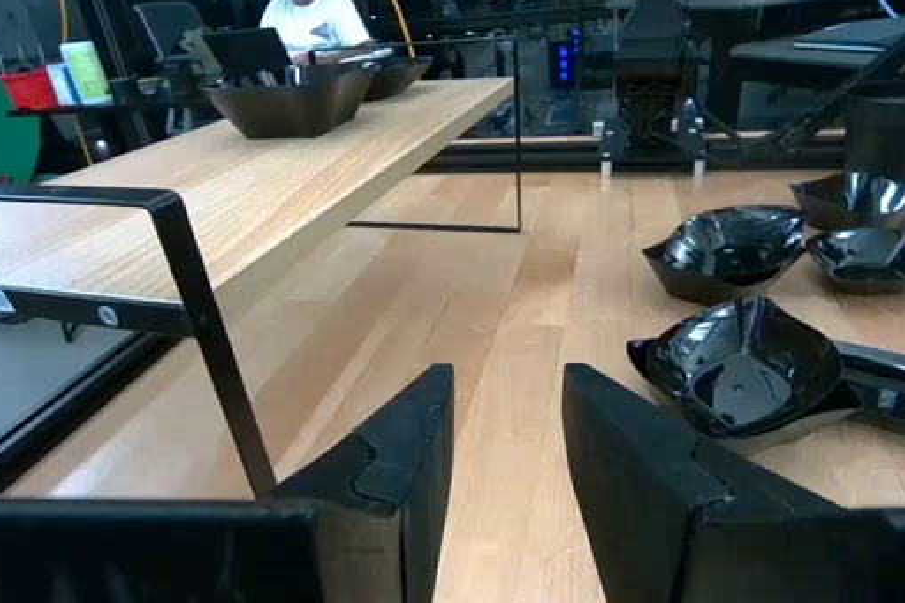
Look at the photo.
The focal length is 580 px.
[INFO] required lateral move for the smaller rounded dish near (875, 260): right
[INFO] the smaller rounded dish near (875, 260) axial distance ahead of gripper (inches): 11
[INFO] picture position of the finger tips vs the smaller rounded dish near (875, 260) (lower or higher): lower
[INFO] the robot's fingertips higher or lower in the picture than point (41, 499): higher
